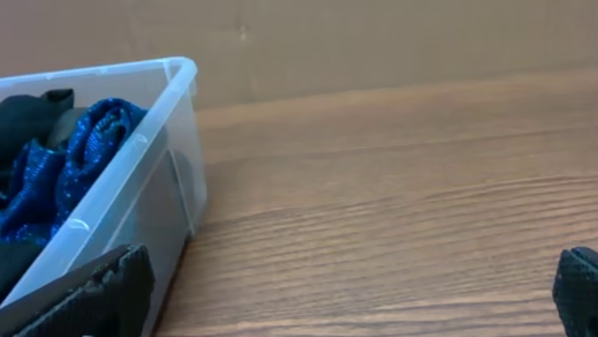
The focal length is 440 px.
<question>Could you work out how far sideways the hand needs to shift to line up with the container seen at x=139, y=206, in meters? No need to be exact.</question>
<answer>0.13 meters left.</answer>
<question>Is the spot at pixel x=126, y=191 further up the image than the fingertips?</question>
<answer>Yes.</answer>
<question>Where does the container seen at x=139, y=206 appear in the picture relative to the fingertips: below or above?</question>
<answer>Above.</answer>
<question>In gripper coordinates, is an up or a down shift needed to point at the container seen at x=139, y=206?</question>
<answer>Down.</answer>
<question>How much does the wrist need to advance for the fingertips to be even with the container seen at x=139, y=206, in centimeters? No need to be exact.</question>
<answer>14 centimeters.</answer>
